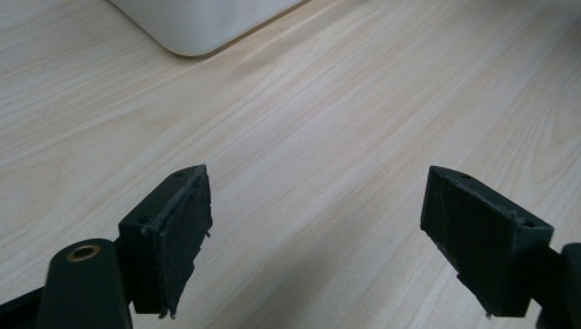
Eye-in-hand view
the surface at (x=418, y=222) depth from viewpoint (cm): 16
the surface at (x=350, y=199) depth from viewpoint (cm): 16
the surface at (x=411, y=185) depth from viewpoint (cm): 17
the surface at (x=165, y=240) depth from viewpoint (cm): 7
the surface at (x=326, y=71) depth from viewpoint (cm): 20
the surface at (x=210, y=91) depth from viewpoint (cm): 18
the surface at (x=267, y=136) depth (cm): 17
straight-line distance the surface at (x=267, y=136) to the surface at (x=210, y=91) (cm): 5
